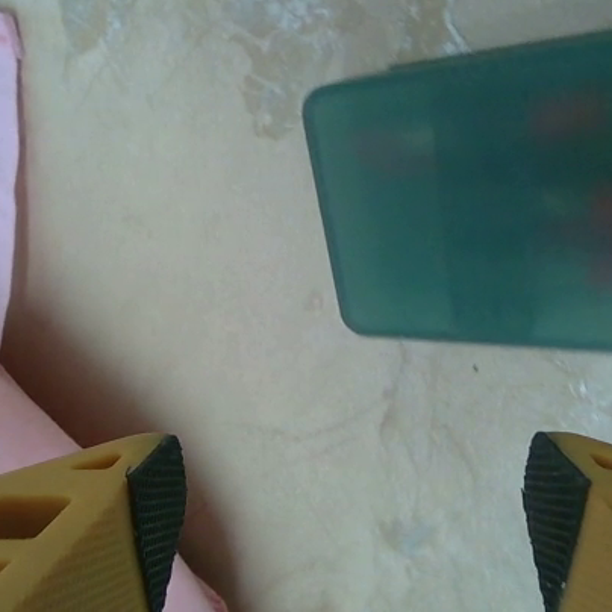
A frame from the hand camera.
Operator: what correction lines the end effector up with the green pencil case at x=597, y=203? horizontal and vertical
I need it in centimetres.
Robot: 5.1 cm right / 2.5 cm up
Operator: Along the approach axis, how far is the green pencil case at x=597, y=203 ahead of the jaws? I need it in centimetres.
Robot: 5.2 cm
